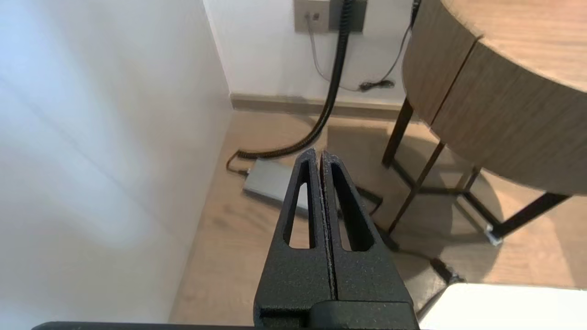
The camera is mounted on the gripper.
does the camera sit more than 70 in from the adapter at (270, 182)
no
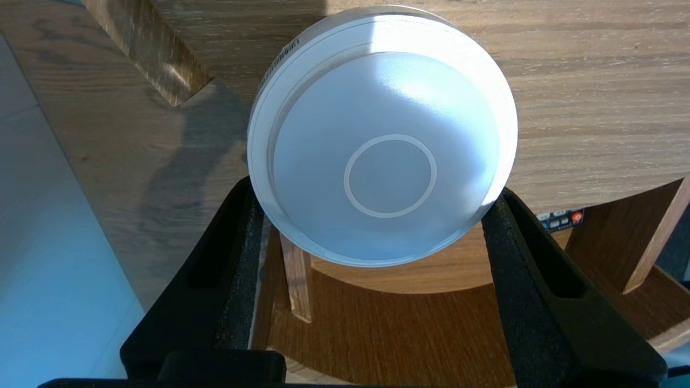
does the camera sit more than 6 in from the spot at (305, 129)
no
